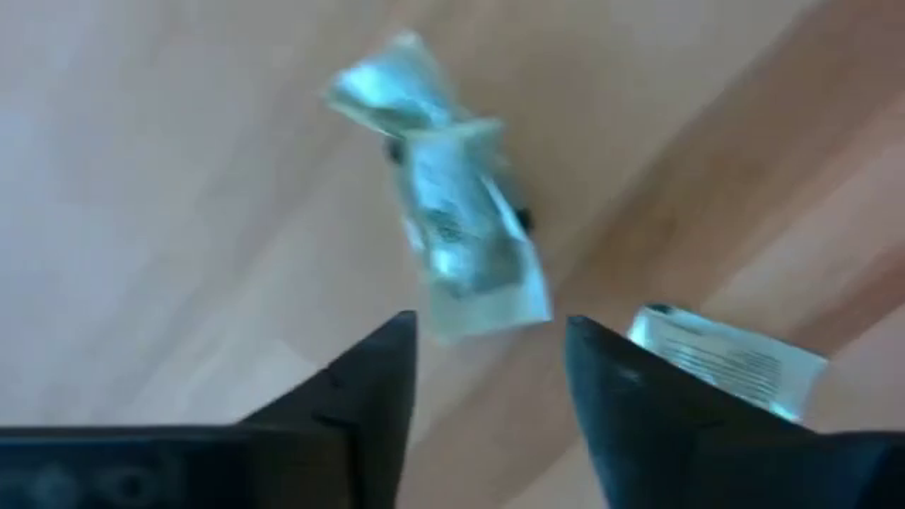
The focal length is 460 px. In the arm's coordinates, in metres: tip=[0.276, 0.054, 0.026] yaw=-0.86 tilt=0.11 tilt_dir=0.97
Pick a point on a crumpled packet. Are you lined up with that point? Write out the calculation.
Crumpled packet: at (450, 248)
Going straight down, the gripper lands at: (493, 302)
Error right in the picture ≈ -0.012 m
Error up in the picture ≈ 0.017 m
Picture right, in the arm's axes = (cos(yaw), sin(yaw)) = (cos(-0.86), sin(-0.86)) = (0.652, -0.758)
Picture up, in the arm's axes = (-sin(yaw), cos(yaw)) = (0.758, 0.652)
Move = error right * picture right + error up * picture up = -0.012 * (0.652, -0.758) + 0.017 * (0.758, 0.652) = (0.005, 0.020) m
New position = tip + move = (0.276, 0.054) + (0.005, 0.020) = (0.281, 0.074) m
Distance to move = sqrt(0.005^2 + 0.020^2) = 0.021 m
Lined up (within 0.02 m)? 0.021 >= 0.02, so no
